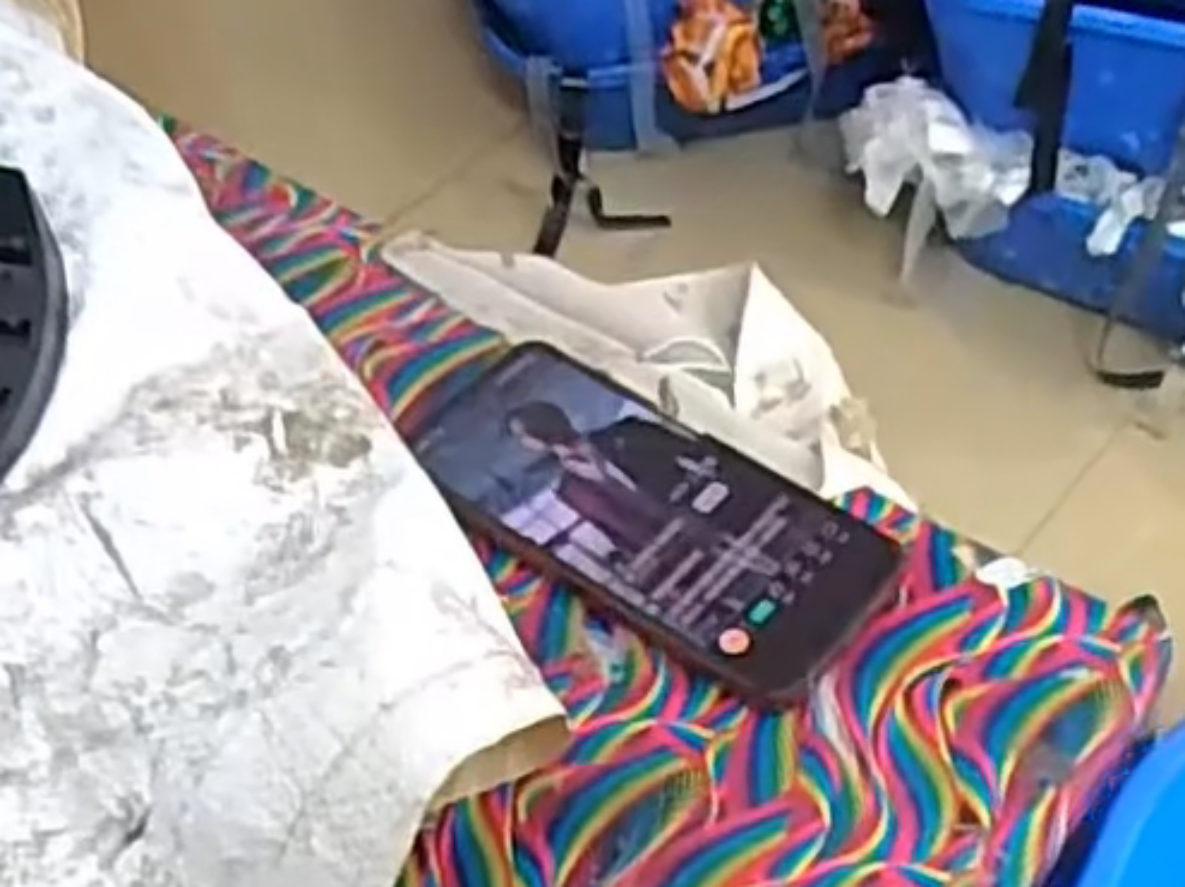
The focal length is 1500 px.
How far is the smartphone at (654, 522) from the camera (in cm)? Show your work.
Opposite edges: (431, 406), (852, 641)
True span across the line of sight ~ 15.7 cm
Span in pixels = sqrt((852 - 431)**2 + (641 - 406)**2) = 482 px
Depth = focal length * true span / span in pixels = 1500 * 15.7 / 482 = 48.9 cm
